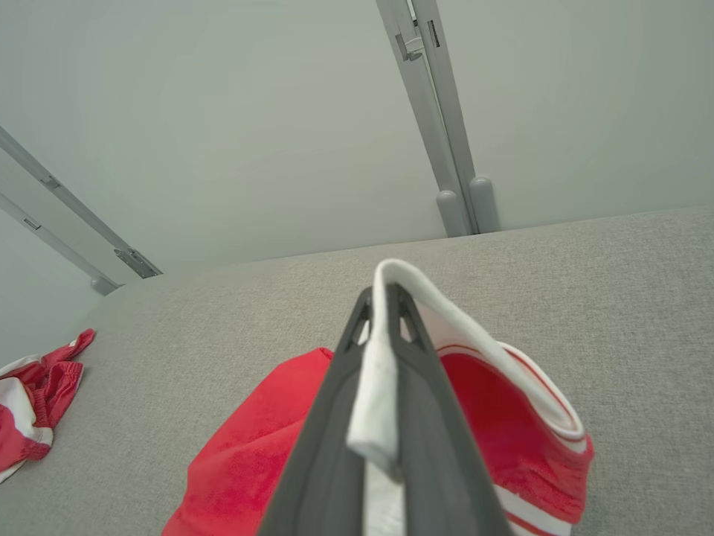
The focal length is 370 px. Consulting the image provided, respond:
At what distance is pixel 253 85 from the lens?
0.586 metres

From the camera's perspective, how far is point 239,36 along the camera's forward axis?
533 millimetres

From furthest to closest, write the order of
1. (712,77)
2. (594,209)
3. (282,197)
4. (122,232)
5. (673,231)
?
(122,232) > (282,197) > (594,209) > (712,77) > (673,231)

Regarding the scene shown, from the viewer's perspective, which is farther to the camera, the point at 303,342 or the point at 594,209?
the point at 594,209

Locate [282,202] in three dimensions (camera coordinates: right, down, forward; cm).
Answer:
(-15.3, -13.4, 76.3)

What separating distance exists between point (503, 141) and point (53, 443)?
27.55 inches

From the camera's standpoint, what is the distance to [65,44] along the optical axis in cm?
61.4

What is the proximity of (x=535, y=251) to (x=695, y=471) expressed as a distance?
7.40 inches

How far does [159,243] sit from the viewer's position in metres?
0.991

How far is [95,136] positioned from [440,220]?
0.721 meters

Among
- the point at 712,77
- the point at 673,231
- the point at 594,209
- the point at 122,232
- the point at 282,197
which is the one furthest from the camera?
the point at 122,232

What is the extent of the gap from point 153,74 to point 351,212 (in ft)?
1.344

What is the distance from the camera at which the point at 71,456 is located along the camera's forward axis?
0.385 meters

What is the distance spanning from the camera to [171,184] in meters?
0.809

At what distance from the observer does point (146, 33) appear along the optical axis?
0.564m

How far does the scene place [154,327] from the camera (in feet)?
1.583

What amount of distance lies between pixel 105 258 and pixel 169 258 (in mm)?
167

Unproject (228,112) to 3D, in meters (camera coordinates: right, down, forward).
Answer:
(-0.219, -0.266, 0.634)

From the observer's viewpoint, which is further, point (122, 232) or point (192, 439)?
point (122, 232)

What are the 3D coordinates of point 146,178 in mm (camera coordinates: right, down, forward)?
(-461, -197, 816)

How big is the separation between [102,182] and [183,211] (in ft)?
0.660

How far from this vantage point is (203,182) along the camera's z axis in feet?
2.553

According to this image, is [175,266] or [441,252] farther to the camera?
[175,266]
